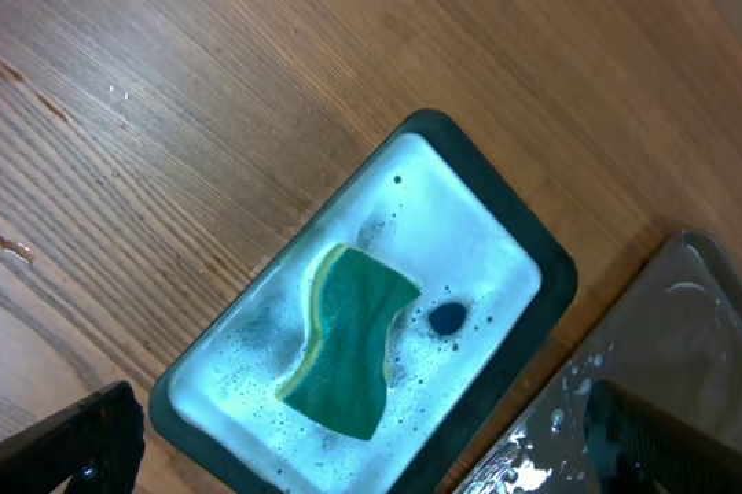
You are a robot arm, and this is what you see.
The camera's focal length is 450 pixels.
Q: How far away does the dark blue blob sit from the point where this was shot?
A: Close to 34.0 cm.
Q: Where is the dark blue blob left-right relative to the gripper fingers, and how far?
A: From here, 6.4 cm right.
